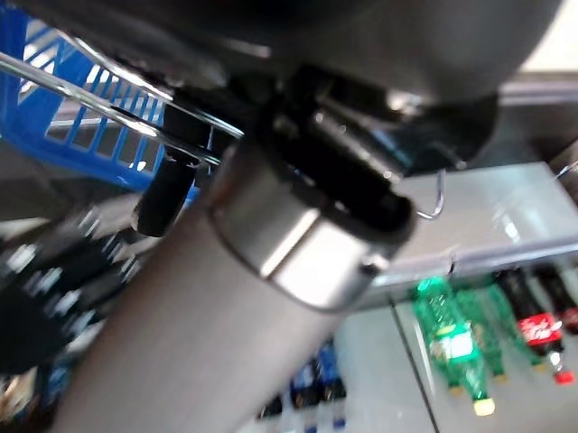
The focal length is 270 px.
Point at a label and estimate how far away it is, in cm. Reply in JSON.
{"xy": [538, 328], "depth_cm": 51.3}
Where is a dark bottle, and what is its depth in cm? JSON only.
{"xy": [564, 306], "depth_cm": 74.8}
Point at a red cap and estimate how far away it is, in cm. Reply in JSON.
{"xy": [564, 378], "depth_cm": 48.6}
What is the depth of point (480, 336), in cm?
68.6
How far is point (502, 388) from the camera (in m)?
0.672
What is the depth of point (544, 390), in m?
0.670
